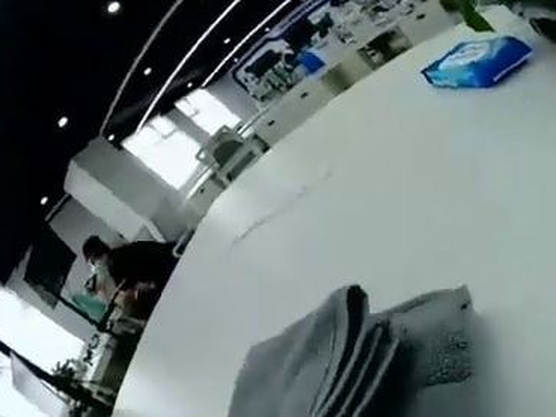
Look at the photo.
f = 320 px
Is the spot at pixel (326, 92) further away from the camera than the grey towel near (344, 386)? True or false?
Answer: true
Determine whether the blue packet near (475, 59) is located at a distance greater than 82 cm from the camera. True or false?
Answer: false
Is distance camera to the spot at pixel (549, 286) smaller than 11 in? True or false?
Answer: true
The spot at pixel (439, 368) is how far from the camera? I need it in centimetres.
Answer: approx. 11.2 cm
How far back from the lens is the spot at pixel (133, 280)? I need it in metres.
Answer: approx. 2.040 m
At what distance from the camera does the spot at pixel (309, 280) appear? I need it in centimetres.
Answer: approx. 32.4 cm
